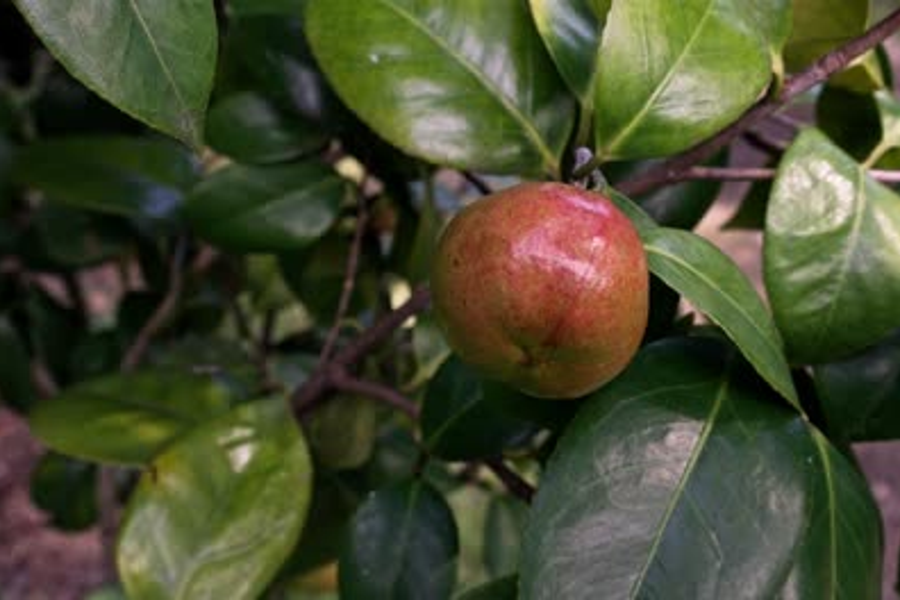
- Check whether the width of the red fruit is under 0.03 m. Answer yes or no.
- No.
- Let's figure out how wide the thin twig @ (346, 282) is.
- Roughly 0.003 m.
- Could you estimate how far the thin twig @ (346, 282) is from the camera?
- Roughly 0.448 m.
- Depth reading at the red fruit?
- Roughly 0.308 m.
